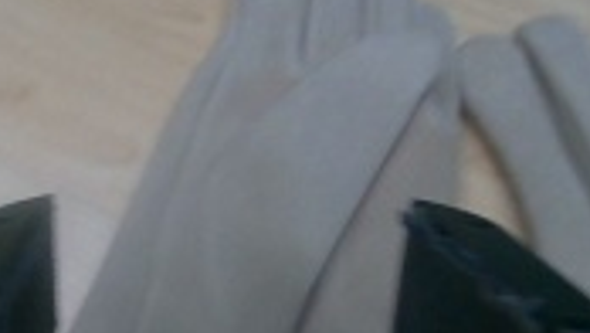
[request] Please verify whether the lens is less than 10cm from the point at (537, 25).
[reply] No
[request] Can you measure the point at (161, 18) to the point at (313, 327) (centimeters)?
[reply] 12.7cm
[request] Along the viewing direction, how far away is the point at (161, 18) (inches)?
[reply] 10.0in
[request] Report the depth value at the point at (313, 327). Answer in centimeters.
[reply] 18.2cm
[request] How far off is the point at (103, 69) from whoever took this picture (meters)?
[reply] 0.235m
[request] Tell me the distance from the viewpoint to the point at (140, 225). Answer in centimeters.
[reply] 19.8cm
